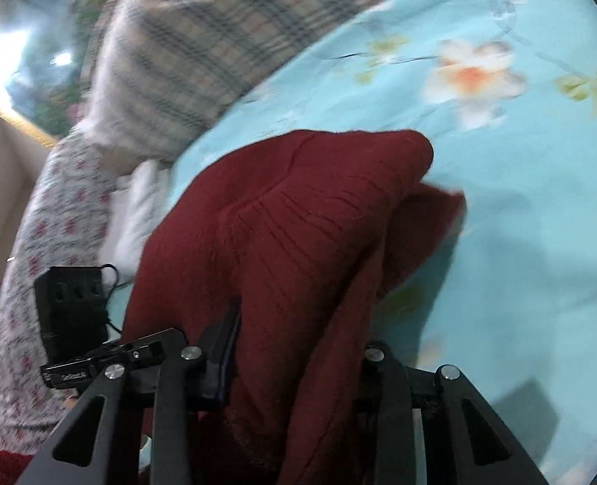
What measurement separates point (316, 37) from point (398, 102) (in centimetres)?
18.2

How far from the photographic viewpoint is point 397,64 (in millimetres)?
213

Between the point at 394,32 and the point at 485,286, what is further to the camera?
the point at 394,32

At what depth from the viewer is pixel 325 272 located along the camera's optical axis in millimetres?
86

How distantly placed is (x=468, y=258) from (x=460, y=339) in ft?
0.153

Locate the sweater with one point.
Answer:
[297,229]

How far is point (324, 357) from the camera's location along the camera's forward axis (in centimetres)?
7.9

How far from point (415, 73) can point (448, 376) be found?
248mm

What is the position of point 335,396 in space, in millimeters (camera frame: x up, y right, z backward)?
(-46, 12, -69)

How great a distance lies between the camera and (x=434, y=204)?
0.451ft

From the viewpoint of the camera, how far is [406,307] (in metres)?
0.145

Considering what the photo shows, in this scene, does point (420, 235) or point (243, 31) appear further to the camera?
point (243, 31)

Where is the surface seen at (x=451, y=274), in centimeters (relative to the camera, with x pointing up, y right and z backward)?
(-1.9, 9.0, -13.4)

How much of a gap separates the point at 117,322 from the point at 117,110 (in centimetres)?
55.7

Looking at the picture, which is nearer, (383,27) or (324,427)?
(324,427)

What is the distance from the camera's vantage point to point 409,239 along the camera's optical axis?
13.3 centimetres

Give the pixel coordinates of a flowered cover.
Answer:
(50, 234)

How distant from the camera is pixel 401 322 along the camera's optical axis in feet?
0.470

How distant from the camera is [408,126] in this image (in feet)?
0.654
